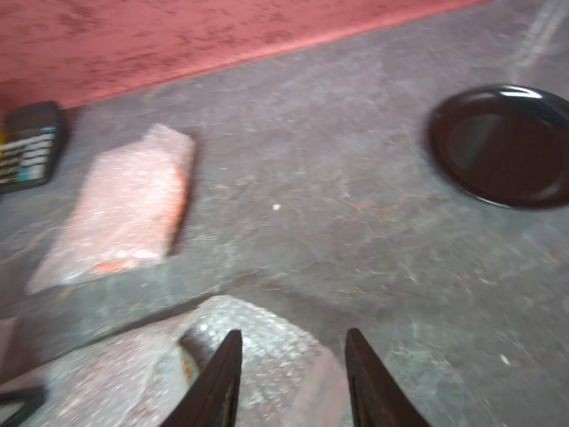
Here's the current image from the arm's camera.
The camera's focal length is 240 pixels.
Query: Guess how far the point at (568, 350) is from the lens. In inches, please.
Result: Around 6.9 in.
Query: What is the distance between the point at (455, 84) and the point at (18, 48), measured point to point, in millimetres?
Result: That's roughly 709 mm.
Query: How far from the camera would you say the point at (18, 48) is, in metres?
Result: Around 0.424 m.
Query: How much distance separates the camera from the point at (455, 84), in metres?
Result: Maybe 0.303 m.
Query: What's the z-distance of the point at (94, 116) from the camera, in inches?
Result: That's 17.8 in.
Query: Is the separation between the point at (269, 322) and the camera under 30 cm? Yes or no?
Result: Yes
